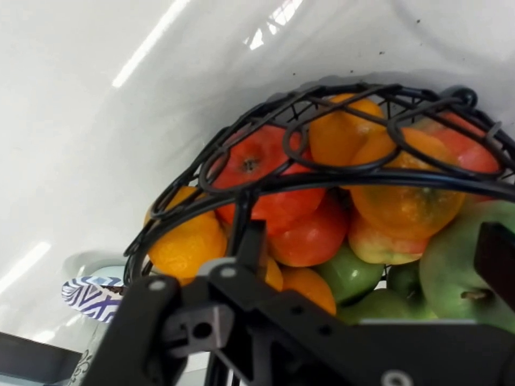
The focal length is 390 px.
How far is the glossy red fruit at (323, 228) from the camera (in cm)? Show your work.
Real size ≈ 5.2 cm
Opposite edges: (278, 261), (348, 211)
Size in pixels = √((348 − 278)² + (261 − 211)²) = 86 px
Depth = focal length × real size / size in pixels = 390 × 5.2 / 86 = 23.6 cm
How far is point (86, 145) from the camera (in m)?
0.301
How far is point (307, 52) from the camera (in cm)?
22.6
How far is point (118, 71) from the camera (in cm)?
24.6
